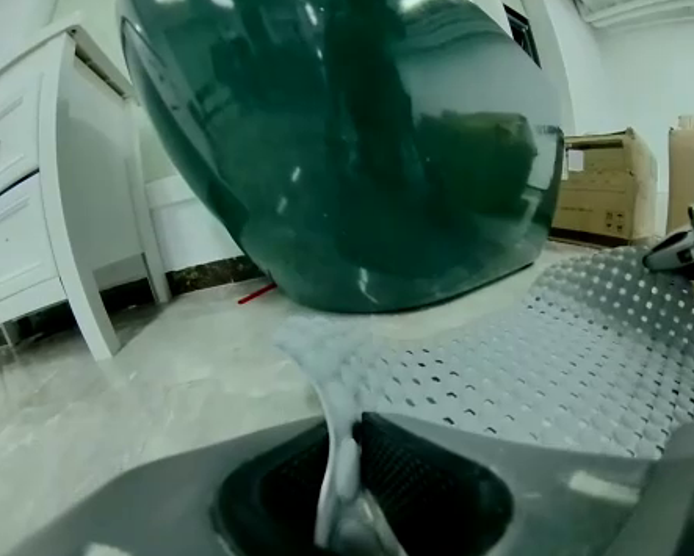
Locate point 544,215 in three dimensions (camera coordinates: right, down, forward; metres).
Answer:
(0.500, -0.167, 0.492)

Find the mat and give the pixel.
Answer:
[553, 356]

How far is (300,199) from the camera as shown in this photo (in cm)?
32.4

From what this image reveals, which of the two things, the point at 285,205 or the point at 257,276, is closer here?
the point at 285,205

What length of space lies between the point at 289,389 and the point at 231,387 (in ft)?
0.275

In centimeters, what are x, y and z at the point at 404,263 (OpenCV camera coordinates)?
(9.5, -2.4, 38.1)

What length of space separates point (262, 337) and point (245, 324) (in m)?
0.085

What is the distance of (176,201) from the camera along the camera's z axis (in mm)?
702

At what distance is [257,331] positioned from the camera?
42.5 cm

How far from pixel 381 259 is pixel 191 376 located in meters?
0.345

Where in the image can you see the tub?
[350,111]

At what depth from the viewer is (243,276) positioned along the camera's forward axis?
795 millimetres

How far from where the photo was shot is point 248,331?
0.427 m

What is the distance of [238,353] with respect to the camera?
0.355 meters

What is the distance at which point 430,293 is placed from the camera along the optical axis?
16.61 inches

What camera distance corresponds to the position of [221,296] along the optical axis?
2.192ft

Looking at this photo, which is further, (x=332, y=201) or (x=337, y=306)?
(x=337, y=306)

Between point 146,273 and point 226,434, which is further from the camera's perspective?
point 146,273

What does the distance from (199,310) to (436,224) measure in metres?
0.605
